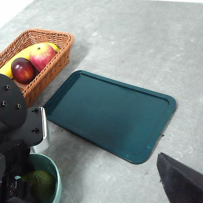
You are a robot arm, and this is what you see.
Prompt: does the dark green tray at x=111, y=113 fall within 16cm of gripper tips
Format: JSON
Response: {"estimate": false}

